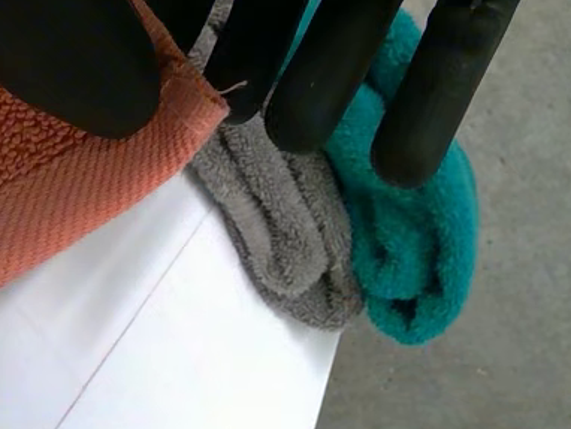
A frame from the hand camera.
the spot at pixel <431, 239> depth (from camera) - 274mm
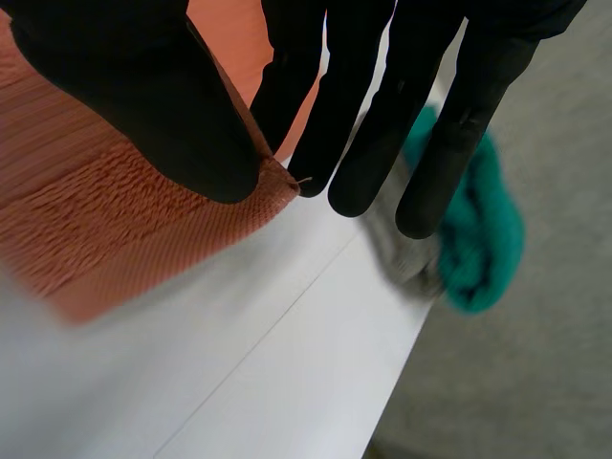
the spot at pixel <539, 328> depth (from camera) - 765mm
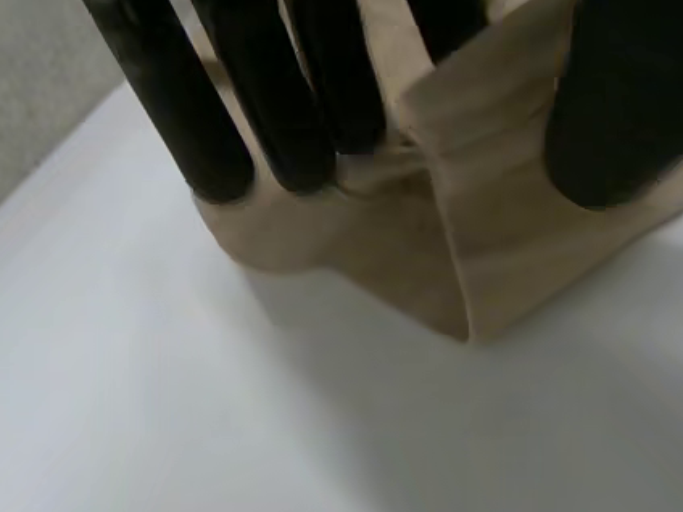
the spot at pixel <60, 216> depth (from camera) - 488mm
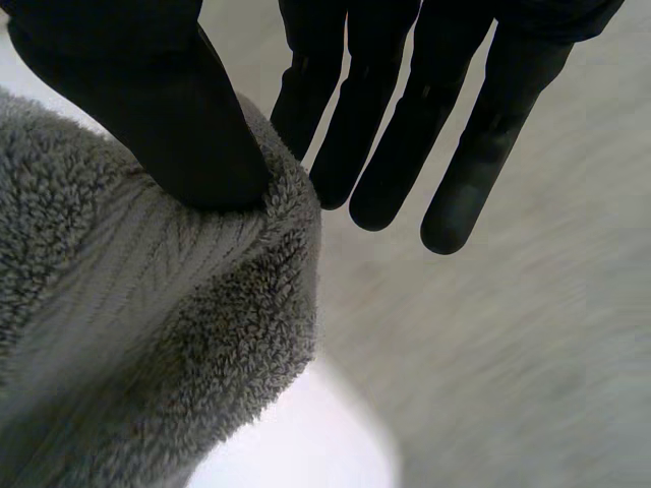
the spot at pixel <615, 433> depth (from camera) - 567mm
